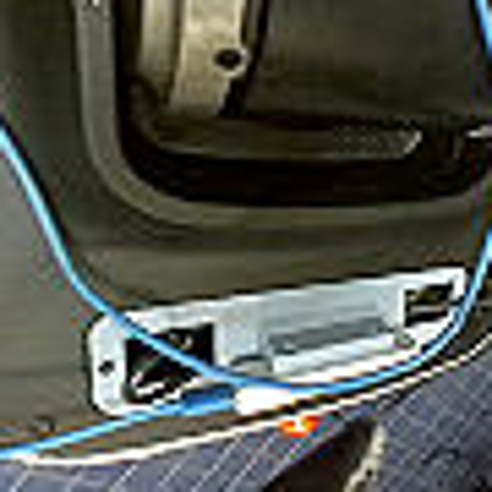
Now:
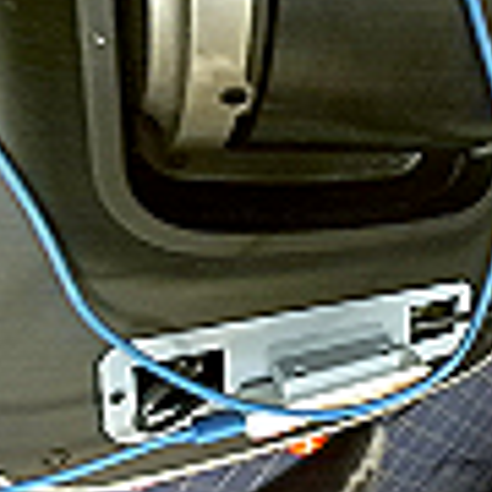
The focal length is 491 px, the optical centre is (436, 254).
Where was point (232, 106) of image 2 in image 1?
[226, 69]
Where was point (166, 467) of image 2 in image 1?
[157, 439]
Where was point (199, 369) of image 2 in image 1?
[189, 343]
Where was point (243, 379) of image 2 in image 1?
[232, 356]
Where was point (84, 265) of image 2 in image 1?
[75, 231]
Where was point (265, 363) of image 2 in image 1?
[256, 340]
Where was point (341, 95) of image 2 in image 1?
[338, 65]
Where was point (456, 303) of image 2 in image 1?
[451, 288]
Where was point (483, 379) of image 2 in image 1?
[479, 373]
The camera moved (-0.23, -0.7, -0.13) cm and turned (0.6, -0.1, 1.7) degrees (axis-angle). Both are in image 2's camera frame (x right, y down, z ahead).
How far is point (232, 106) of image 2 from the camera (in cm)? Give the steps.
Same point in image 1: (226, 69)
Lens distortion: small
With the camera's turn undone = (226, 69) rotated by (-0.6, 0.1, -1.7) degrees = (223, 81)
Disparity in y = 81 − 106 = -25 px
Pixels from centre = 81 − 254 = -173 px
Depth = (focal length × move down − pixels from centre × move ahead) / disparity = (491 × (-0.7) − (-173) × (-0.13)) / (-25) = (-343.7 − 22.49) / (-25) = -366.19 / (-25) = 14.6 cm
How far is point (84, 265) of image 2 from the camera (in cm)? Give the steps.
Same point in image 1: (75, 231)
Lens distortion: small
With the camera's turn undone = (75, 231) rotated by (-0.6, 0.1, -1.7) degrees = (76, 247)
Disparity in y = 247 − 265 = -18 px
Pixels from centre = 247 − 254 = -7 px
Depth = (focal length × move down − pixels from centre × move ahead) / disparity = (491 × (-0.7) − (-7) × (-0.13)) / (-18) = (-343.7 − 0.91) / (-18) = -344.61 / (-18) = 19.1 cm
